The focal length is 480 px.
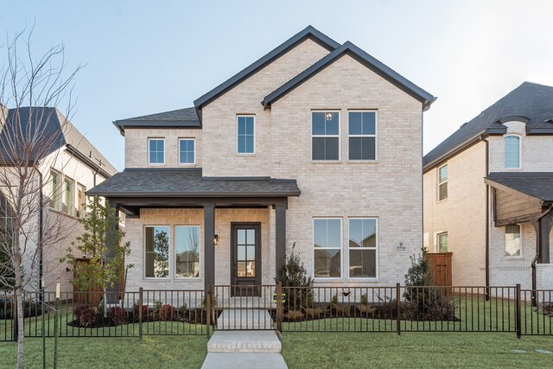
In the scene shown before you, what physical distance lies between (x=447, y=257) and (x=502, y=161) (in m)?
4.88

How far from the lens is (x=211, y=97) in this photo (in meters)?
15.0

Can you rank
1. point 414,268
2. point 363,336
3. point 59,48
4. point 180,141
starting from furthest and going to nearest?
1. point 180,141
2. point 414,268
3. point 363,336
4. point 59,48

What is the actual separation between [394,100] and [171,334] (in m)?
9.22

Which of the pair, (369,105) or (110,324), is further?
(369,105)

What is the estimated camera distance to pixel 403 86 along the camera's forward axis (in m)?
14.4

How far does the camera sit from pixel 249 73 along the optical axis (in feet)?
50.3

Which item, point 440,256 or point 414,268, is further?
point 440,256

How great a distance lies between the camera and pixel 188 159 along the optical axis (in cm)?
1653

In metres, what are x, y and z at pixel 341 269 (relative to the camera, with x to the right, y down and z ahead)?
(1.93, 2.51, 14.23)

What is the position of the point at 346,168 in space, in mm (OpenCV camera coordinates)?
(2097, -495, 14469)

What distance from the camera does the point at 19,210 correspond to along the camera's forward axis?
20.9 feet

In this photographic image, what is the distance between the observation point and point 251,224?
1576cm

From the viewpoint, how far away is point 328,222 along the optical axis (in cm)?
1444

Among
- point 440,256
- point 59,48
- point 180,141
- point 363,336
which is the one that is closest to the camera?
point 59,48

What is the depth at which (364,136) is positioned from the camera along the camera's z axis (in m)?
14.5

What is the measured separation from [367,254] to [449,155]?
28.3 feet

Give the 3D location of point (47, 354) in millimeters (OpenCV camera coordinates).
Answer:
(-4156, 3095, 8727)

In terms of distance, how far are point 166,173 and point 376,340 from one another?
360 inches

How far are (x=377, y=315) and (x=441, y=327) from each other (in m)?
2.50

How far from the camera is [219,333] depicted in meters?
10.2

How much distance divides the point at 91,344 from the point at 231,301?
223 inches

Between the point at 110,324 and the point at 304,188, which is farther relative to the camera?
the point at 304,188
